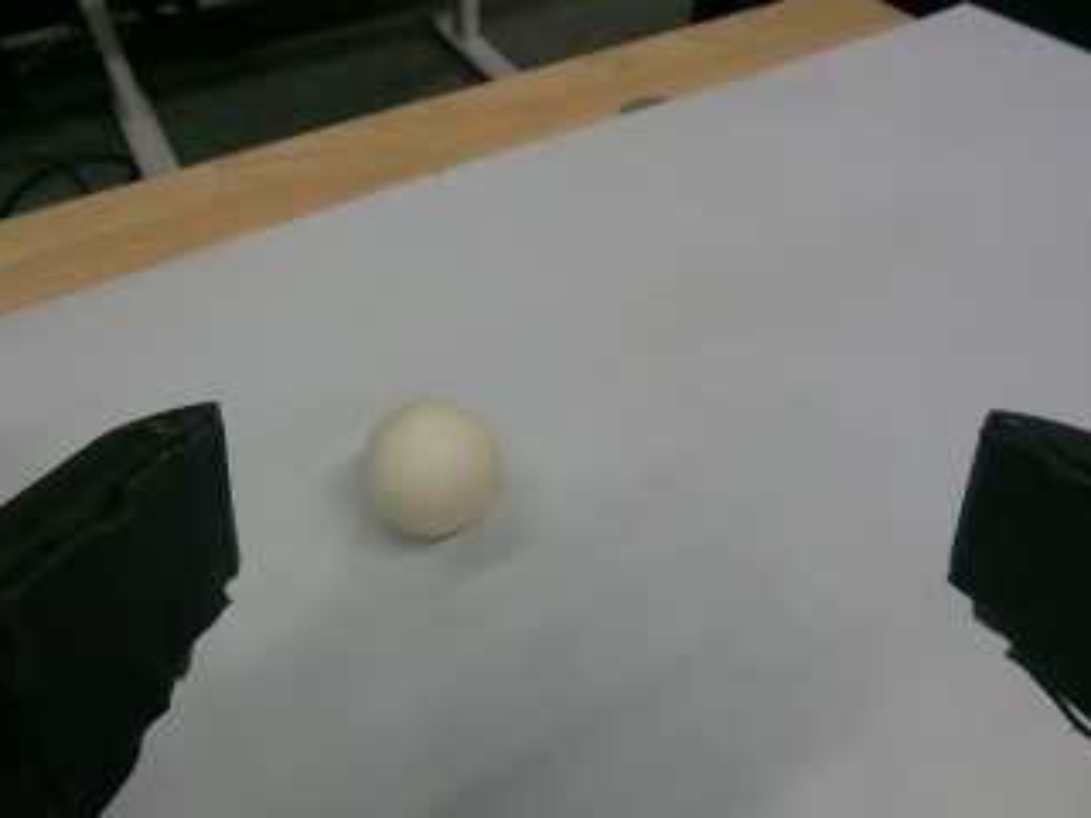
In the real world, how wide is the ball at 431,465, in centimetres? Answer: ~3.9 cm.
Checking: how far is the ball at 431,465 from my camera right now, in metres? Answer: ~0.202 m.
